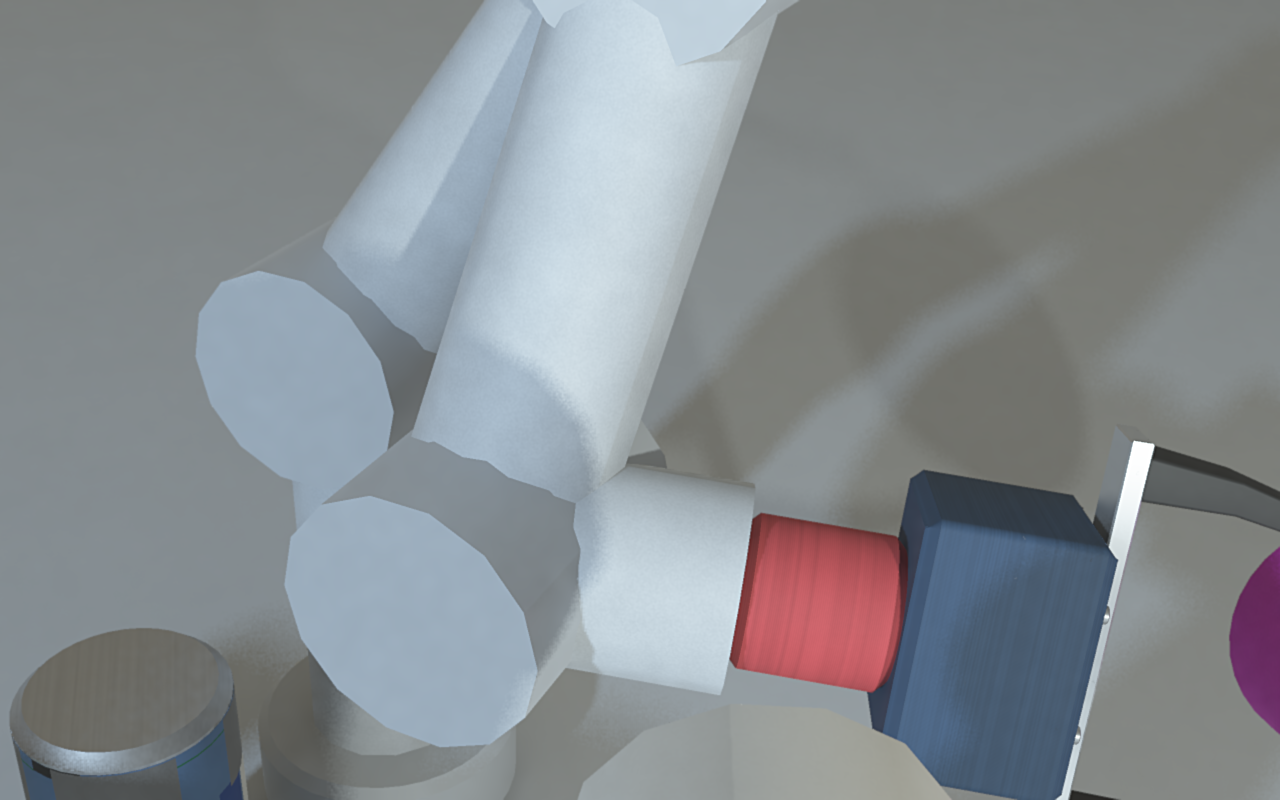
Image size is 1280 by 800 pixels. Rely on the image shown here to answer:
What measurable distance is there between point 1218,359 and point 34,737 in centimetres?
75.3

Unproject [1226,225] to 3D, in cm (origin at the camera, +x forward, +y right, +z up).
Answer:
(114.4, 44.5, 13.2)

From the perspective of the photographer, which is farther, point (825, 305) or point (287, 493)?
point (825, 305)

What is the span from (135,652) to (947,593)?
10.16 inches

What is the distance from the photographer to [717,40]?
36.3 centimetres

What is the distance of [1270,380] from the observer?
36.54 inches

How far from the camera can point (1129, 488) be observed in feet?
1.278

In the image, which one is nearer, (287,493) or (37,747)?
(37,747)

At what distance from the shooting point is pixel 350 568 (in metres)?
0.385

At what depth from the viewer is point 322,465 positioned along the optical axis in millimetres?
487

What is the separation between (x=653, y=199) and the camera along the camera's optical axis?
0.377 metres

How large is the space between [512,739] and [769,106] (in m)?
0.869

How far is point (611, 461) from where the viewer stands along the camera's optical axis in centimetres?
39.9

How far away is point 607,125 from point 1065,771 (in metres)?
0.205

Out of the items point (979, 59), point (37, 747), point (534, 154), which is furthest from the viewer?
point (979, 59)

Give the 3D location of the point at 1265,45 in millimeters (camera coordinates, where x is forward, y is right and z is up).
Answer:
(1579, 655, 371)

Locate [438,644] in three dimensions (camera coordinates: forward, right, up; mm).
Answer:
(383, -51, -62)

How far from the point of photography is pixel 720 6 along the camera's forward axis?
359 millimetres

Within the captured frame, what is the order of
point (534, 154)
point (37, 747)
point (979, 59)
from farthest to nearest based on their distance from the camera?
point (979, 59)
point (37, 747)
point (534, 154)

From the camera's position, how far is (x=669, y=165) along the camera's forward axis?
377mm

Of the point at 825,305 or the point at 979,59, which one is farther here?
the point at 979,59

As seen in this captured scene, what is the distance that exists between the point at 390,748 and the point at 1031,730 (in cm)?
26.5

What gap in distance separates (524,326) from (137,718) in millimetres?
181
